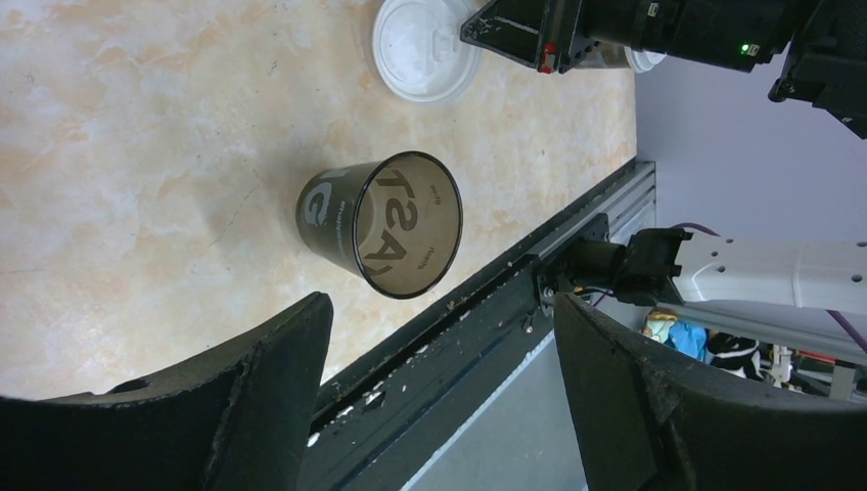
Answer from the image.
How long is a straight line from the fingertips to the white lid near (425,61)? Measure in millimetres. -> about 266 mm
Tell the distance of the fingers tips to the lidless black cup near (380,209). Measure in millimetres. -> about 197 mm
